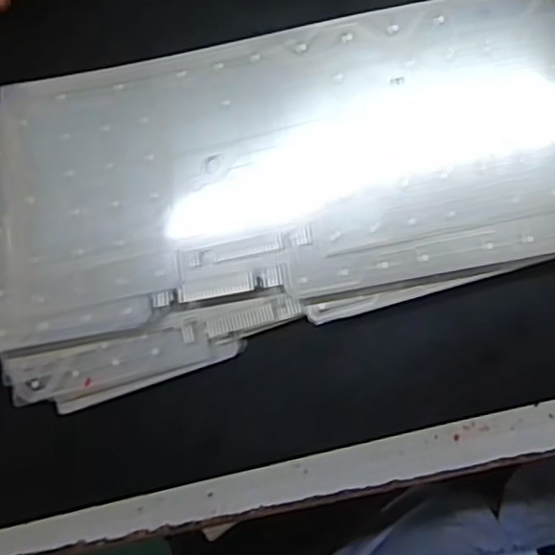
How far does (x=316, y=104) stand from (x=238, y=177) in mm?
51

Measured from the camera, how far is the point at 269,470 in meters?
0.339

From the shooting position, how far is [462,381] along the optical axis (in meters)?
0.312

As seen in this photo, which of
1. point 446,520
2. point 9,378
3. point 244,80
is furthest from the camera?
point 446,520

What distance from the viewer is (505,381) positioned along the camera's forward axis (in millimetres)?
308

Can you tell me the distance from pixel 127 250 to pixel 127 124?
0.061 metres

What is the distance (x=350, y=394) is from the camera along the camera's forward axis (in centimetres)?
32.2

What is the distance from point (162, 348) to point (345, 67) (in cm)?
15.9

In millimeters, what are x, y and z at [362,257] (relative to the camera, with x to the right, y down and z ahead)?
(40, -10, 288)

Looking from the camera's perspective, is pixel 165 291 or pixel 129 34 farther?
pixel 129 34

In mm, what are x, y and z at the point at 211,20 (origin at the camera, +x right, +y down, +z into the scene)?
(-37, -148, 354)

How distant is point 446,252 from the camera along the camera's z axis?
0.279 metres

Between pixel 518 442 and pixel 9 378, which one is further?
pixel 9 378

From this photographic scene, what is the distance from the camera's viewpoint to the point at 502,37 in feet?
0.879

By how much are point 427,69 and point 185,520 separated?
0.245 m

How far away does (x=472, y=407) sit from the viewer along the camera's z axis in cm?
31.1

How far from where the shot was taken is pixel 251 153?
0.305 m

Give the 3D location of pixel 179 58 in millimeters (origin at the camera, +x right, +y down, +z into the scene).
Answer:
(-47, -109, 312)

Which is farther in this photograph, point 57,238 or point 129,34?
point 129,34

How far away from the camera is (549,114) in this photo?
26.5 centimetres

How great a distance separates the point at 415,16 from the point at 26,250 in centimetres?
21.2

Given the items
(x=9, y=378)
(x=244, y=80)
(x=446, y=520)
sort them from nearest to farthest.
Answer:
(x=244, y=80) < (x=9, y=378) < (x=446, y=520)

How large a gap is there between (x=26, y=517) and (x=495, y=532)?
0.935ft
